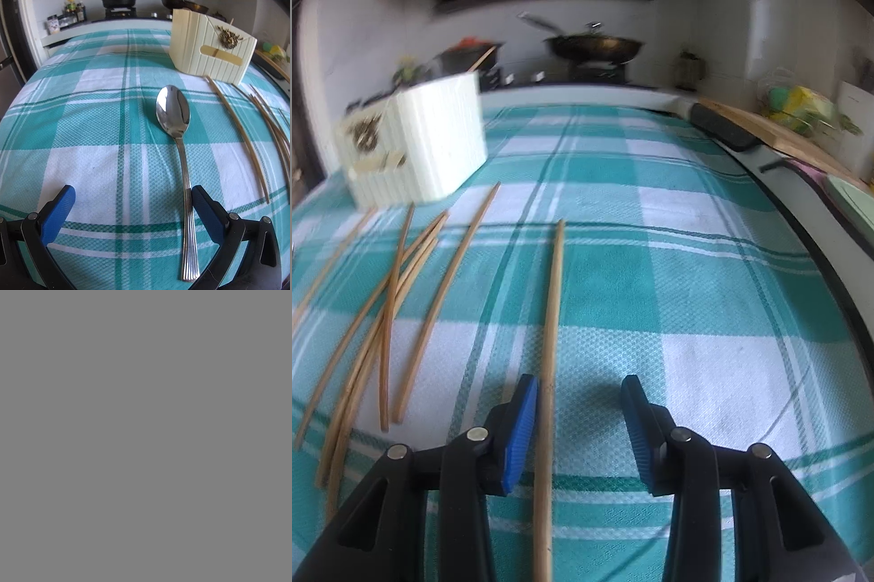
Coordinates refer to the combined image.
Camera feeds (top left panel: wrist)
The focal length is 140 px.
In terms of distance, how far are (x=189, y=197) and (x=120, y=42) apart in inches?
17.09

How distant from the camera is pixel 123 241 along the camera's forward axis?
0.087 metres

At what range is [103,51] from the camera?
0.287m

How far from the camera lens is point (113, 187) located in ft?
0.362

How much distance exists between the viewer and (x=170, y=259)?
0.079 metres

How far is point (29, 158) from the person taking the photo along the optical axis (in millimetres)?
117

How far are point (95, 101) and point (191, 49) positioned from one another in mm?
181

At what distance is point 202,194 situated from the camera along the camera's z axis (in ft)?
0.303

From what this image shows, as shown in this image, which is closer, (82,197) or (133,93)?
(82,197)

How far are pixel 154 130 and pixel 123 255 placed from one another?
12.3 cm

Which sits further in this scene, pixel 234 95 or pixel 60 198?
pixel 234 95

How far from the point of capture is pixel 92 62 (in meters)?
0.243

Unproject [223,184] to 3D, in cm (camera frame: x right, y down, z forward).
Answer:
(7.9, 3.8, 11.8)

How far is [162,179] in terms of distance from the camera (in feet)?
0.386

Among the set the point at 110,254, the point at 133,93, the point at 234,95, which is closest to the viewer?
the point at 110,254

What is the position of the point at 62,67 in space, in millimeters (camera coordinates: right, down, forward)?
(-187, -184, 241)

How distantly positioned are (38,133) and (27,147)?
0.024m
